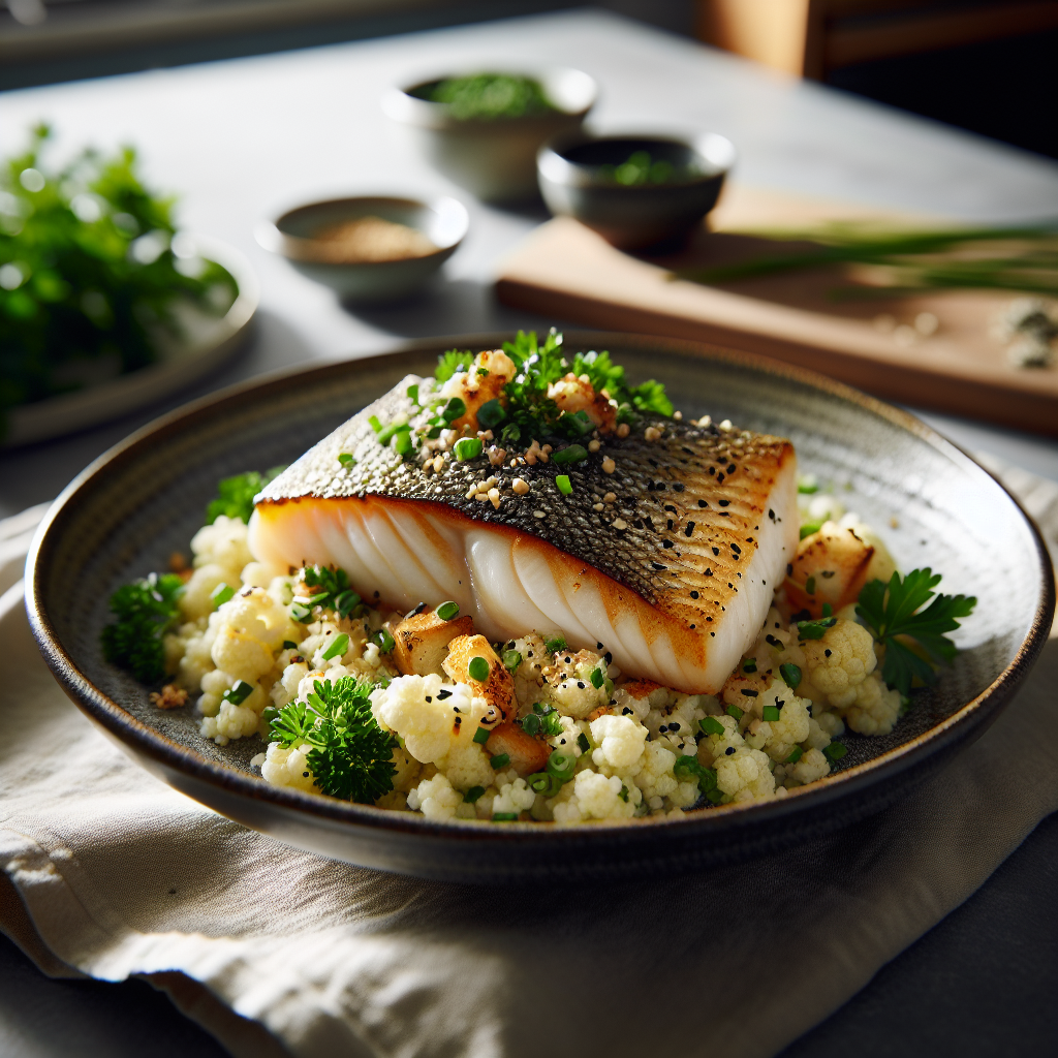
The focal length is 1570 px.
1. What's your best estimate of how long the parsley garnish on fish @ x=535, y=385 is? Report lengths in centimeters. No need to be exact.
7cm.
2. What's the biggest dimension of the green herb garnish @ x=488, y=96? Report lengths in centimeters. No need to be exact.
7cm.
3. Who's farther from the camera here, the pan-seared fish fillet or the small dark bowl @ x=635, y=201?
The small dark bowl.
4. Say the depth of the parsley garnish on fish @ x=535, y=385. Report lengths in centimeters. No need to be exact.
43cm.
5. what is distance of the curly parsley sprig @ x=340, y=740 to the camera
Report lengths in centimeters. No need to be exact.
37cm.
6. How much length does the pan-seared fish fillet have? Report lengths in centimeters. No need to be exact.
14cm.
